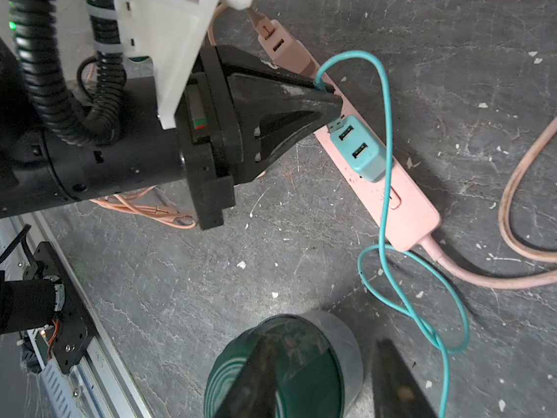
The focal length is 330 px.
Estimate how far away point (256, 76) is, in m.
0.198
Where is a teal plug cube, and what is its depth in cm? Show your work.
Location: (356, 142)
Opposite edges: (345, 159), (375, 136)
Size in pixels = √((375 − 345)² + (159 − 136)²) = 38 px
Real size ≈ 2.7 cm
Distance from the camera = focal length × real size ÷ size in pixels = 330 × 2.7 ÷ 38 = 23.4 cm
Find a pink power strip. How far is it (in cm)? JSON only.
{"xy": [414, 219], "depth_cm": 26.1}
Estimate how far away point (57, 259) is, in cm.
50.5
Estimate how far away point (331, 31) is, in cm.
36.7
